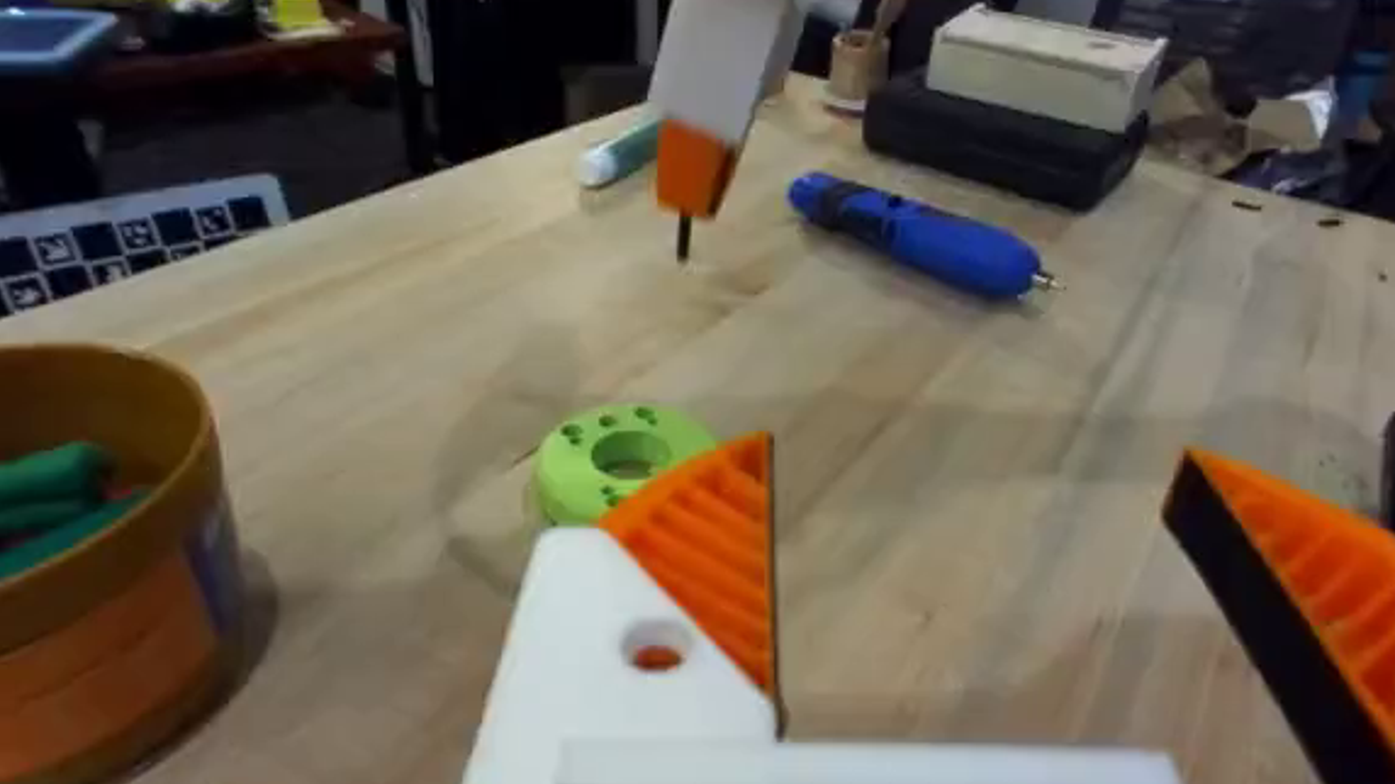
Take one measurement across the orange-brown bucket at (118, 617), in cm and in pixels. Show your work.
True size ≈ 14.5 cm
Edges: (118, 351), (118, 770)
Size in pixels = 770 - 351 = 419 px
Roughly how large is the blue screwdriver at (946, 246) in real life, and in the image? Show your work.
True size ≈ 21.4 cm
Edges: (790, 195), (1058, 284)
Size in pixels = √((1058 - 790)² + (284 - 195)²) = 282 px
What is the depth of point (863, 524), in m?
0.426
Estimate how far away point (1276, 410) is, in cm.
54.3
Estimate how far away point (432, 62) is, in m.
2.610
